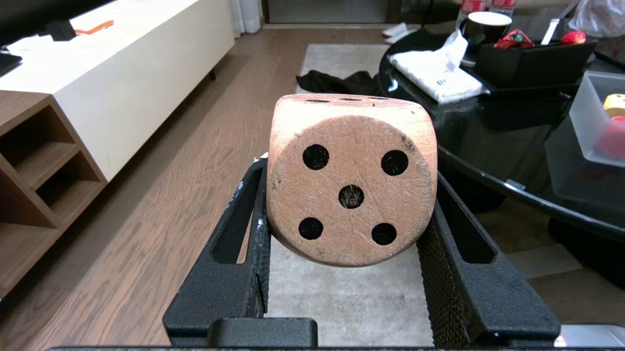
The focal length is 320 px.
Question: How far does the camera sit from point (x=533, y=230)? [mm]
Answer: It's roughly 885 mm from the lens.

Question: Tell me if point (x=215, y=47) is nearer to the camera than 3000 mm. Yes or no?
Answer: Yes

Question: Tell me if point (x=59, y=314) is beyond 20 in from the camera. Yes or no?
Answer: Yes

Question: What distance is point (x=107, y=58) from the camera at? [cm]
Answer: The depth is 89.7 cm.

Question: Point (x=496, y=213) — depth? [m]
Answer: 0.939 m or so.

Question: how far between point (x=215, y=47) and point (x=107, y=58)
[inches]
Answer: It's about 28.6 in.

